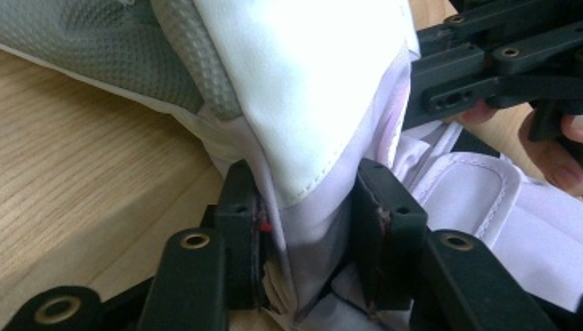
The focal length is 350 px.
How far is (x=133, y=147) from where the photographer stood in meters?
0.112

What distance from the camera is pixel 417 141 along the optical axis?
0.449ft

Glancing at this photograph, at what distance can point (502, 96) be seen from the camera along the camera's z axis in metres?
0.136

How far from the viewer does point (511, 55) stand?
12.6 centimetres

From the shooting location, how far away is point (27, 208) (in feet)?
0.294

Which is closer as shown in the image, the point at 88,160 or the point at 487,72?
the point at 88,160

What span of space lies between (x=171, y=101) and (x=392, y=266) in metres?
0.067

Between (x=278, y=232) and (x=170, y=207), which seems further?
(x=170, y=207)

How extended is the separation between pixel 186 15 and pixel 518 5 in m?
0.140

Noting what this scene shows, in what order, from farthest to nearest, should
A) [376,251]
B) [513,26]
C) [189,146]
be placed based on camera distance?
[513,26]
[189,146]
[376,251]

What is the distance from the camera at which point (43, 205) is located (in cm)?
9.2

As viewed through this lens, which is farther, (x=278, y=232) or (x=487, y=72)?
(x=487, y=72)

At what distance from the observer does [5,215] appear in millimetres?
86

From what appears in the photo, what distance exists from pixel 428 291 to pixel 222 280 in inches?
1.57

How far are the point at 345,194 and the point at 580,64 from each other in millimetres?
97

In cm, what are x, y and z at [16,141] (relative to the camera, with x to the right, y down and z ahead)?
(-7.8, -0.7, 9.4)

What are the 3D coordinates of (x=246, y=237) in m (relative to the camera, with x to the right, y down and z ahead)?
(-0.010, 0.016, 0.074)

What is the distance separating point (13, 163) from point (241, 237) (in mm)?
71

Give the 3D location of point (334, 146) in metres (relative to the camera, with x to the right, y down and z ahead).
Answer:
(0.010, -0.004, 0.081)

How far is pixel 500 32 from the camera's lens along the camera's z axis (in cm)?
14.8

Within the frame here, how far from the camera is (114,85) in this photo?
90 mm

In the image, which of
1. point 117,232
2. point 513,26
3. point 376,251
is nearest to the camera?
point 376,251

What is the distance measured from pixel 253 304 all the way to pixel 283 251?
0.050 ft
